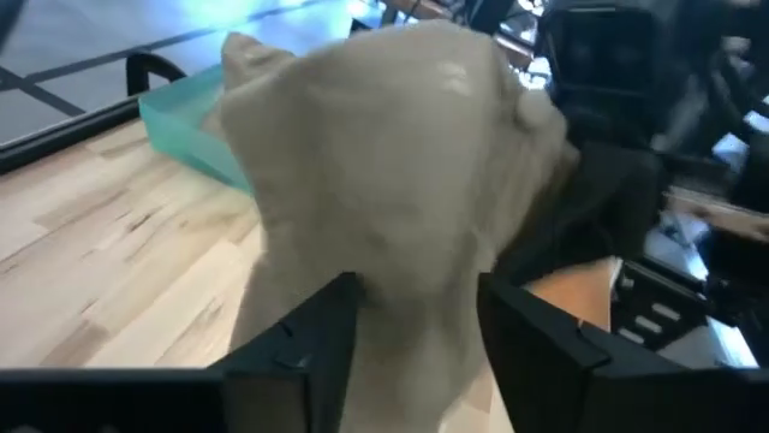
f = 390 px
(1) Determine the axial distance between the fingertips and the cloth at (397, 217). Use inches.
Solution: That'd be 0.6 inches.
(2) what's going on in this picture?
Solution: a gripper with two black jaws is at a piece of grayish tan fabric above a light wood tabletop, with a teal container and a blurry, cluttered room behind.
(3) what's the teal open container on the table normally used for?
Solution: it's normally used for holding or storing small things.
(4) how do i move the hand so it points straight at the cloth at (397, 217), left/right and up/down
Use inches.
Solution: Move 0.3 inches left and 0.6 inches up to align with the cloth at (397, 217).
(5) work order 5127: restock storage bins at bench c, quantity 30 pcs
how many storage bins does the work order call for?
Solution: 30 pcs
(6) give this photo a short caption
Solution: robot gripper holding up a beige cloth
